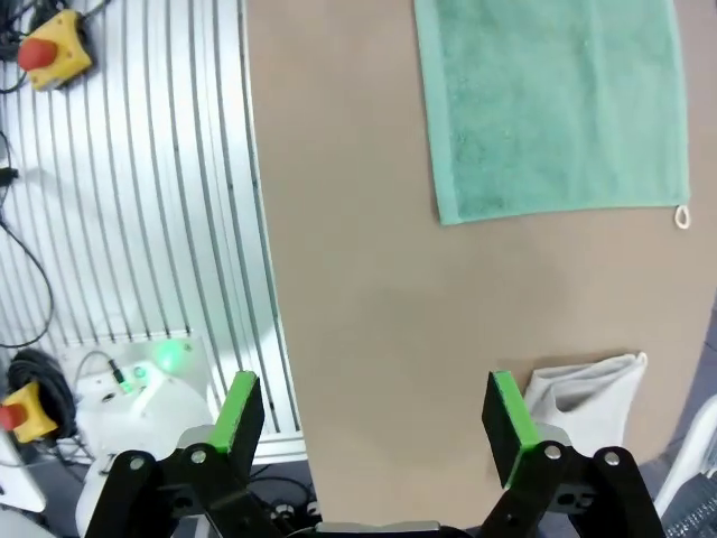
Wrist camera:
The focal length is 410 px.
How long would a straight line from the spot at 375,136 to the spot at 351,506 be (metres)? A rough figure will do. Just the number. 0.42
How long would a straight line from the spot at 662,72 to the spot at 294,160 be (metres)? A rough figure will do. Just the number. 0.41
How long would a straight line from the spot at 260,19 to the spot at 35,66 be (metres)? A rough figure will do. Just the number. 0.27
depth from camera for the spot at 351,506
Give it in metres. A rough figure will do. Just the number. 0.45
